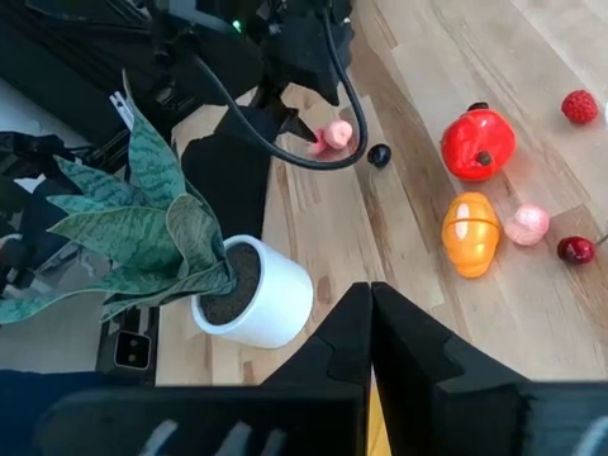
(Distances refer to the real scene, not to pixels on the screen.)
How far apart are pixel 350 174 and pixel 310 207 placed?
59 mm

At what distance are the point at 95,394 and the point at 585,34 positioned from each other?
466 mm

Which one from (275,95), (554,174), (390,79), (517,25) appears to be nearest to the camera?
(554,174)

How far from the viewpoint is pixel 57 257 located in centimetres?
177.0

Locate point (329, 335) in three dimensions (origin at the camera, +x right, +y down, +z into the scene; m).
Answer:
(0.005, 0.019, 0.074)

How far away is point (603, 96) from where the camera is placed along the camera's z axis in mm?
324

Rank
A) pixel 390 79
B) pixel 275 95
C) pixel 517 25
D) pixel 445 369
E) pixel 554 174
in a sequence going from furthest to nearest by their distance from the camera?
1. pixel 390 79
2. pixel 517 25
3. pixel 275 95
4. pixel 554 174
5. pixel 445 369

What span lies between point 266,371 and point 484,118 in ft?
1.012

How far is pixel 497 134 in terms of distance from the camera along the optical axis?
0.325 m

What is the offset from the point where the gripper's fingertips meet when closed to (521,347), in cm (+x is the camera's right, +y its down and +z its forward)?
(13.8, 6.8, 17.7)

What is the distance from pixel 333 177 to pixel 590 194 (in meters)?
0.256

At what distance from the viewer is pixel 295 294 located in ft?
1.302

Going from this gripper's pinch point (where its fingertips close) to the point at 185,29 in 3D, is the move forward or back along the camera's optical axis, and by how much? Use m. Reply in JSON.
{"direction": "forward", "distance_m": 0.150}

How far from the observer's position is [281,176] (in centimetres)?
53.0

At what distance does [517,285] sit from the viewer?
30.4 cm

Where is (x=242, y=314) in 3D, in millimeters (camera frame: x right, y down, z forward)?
(-52, 74, 358)

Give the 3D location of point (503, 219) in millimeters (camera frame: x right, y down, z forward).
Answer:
(167, -7, 332)

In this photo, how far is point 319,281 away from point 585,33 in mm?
343

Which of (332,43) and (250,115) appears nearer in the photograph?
(332,43)

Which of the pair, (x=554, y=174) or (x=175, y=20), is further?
(x=554, y=174)

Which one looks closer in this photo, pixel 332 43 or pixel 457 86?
pixel 332 43

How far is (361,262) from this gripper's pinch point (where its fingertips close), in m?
0.294

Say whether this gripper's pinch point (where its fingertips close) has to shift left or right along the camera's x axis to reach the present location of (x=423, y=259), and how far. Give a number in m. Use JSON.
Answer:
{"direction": "right", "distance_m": 0.088}

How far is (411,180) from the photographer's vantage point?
40.6 centimetres

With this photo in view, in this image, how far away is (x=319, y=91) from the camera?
0.358 metres

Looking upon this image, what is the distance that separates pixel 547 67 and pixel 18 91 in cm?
299.2

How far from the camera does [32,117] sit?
2585 millimetres
